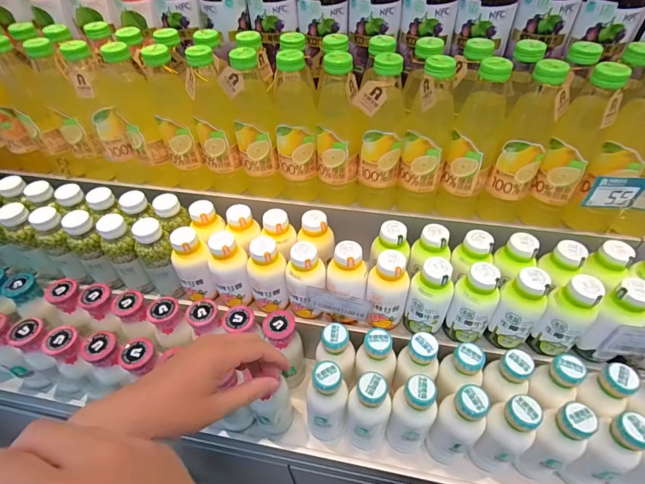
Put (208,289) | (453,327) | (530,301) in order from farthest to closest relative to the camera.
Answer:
(208,289)
(453,327)
(530,301)

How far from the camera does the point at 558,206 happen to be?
1.932ft

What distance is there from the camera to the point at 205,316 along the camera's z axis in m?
0.59

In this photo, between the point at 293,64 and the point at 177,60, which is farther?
the point at 177,60

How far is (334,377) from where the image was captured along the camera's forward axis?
50.5 cm

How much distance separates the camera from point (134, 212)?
630mm

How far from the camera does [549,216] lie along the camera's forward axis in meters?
0.61

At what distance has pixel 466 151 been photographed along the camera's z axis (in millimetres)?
541

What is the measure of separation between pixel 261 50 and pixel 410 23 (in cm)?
23.4

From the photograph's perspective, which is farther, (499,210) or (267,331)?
(499,210)

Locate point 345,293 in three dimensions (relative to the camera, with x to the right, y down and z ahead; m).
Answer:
(0.035, 0.079, 0.574)

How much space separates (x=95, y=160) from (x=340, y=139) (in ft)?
1.58

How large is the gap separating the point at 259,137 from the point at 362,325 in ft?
1.14

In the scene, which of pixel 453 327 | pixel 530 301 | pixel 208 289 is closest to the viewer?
pixel 530 301

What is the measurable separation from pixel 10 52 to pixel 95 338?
1.600 ft

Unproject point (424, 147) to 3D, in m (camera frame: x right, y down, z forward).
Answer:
(0.147, -0.136, 0.545)

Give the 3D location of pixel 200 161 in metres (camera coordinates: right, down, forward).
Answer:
(-0.213, -0.142, 0.661)

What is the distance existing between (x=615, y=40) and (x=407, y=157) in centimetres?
33.6

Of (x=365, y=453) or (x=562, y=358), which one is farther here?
(x=365, y=453)

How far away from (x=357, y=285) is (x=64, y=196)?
0.53m

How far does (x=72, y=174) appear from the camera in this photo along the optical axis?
28.44 inches

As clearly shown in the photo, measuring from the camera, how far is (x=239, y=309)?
591 millimetres

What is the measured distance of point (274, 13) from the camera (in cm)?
60.5
